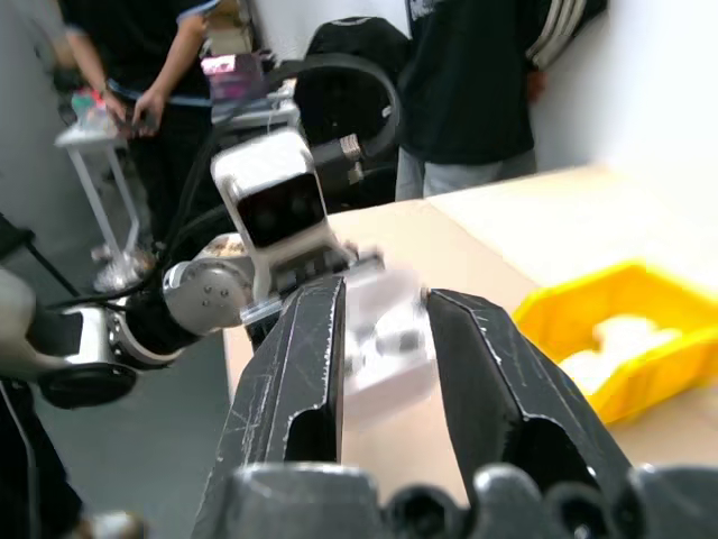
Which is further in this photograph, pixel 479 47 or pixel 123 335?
pixel 479 47

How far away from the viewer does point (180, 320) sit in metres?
0.319

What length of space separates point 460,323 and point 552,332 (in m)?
0.382

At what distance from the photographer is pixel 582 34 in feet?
2.946

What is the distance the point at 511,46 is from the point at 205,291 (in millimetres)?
871

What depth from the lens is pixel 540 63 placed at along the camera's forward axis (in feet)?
3.126

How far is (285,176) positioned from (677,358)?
1.082ft

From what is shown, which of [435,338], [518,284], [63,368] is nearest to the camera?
[435,338]

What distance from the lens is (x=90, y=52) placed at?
1272 millimetres

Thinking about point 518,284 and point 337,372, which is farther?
point 518,284

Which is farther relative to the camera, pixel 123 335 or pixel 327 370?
pixel 123 335

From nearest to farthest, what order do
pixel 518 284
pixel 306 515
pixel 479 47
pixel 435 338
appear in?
pixel 306 515 → pixel 435 338 → pixel 518 284 → pixel 479 47

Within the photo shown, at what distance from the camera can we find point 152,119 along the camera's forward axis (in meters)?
1.231

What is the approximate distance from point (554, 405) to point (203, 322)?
295 mm

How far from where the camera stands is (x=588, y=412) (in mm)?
62

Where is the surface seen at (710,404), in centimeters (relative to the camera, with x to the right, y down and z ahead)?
(30.8, 11.9, 37.2)

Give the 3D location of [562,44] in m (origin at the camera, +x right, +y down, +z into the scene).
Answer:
(0.438, -0.460, 0.906)

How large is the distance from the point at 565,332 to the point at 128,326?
1.264ft

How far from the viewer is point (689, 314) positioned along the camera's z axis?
40.4 cm

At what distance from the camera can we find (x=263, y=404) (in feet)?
0.198

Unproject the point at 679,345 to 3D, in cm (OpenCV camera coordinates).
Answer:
(24.8, 6.0, 32.8)

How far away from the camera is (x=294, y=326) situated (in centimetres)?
7.3
